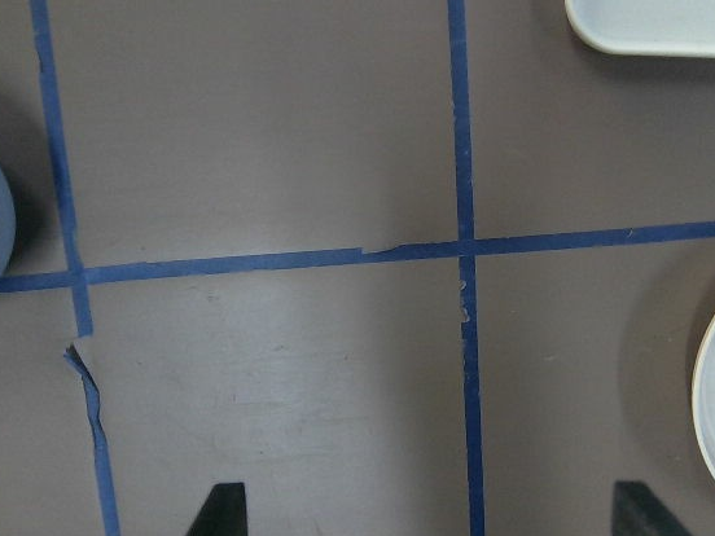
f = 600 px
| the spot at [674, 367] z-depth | 0.373 m |
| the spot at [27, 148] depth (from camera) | 0.365 m |
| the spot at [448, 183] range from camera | 0.361 m |
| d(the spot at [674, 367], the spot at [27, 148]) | 0.419 m |
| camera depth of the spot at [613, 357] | 0.374 m |
